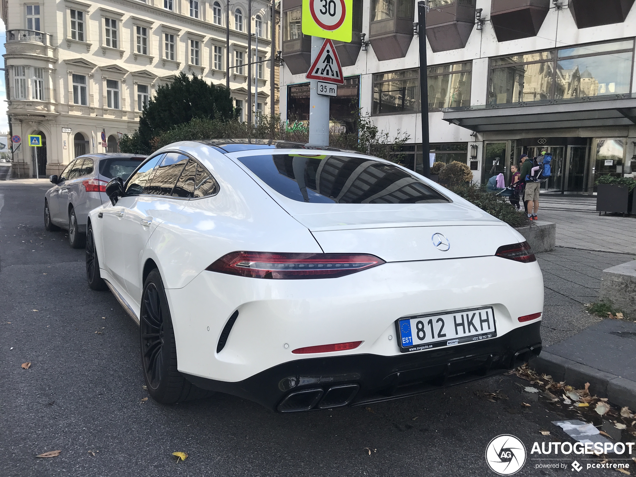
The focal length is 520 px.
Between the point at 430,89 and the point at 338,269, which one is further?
the point at 430,89

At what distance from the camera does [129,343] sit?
3.97 metres

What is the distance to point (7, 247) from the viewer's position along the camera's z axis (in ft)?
26.3

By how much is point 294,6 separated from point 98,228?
28.7 metres

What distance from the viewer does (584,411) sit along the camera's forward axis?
310 cm

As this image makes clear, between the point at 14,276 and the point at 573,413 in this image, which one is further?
the point at 14,276

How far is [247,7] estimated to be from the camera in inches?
1989

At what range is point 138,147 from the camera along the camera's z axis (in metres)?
18.9

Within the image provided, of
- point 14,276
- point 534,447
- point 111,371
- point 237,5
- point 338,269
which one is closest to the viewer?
point 338,269

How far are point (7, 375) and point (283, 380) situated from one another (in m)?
2.20

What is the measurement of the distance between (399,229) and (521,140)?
24.5 metres

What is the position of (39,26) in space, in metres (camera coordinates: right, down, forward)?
(-20.20, -15.41, 38.03)

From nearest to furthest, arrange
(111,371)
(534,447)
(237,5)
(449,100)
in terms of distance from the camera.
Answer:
(534,447) → (111,371) → (449,100) → (237,5)

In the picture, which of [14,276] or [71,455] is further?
[14,276]

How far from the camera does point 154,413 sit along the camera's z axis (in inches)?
113

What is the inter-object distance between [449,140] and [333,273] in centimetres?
2573

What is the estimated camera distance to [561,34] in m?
22.5

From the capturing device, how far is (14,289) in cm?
550

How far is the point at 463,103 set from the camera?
2573 centimetres

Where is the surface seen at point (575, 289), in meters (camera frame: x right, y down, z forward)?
(2.73, 0.54, 5.56)

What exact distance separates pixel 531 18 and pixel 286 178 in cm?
2396

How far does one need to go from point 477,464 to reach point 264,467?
3.29 feet

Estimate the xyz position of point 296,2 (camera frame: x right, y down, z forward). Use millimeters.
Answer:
(-1249, -13600, 30219)
